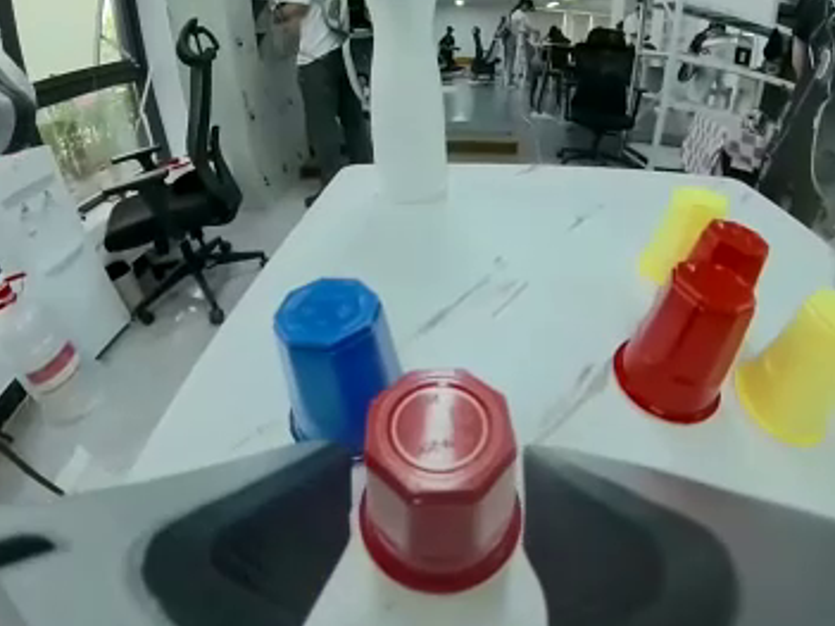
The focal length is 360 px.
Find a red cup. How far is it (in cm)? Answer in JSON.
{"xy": [441, 477], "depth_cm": 9.4}
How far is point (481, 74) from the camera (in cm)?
454.7
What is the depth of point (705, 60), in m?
2.139
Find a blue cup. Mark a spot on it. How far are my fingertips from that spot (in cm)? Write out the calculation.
Where the fingertips would meet: pixel (413, 445), depth ≈ 10.7 cm
Blue cup: pixel (334, 355), depth ≈ 14.1 cm
Forward = object depth − fingertip depth = 14.1 − 10.7 = 3.4 cm
Right of the fingertips ≈ -3.4 cm
Down from the fingertips ≈ -2.1 cm
Distance = √(forward² + right² + down²) = √(3.4² + (-3.4)² + (-2.1)²) = 5.2 cm
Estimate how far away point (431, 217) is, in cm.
40.6
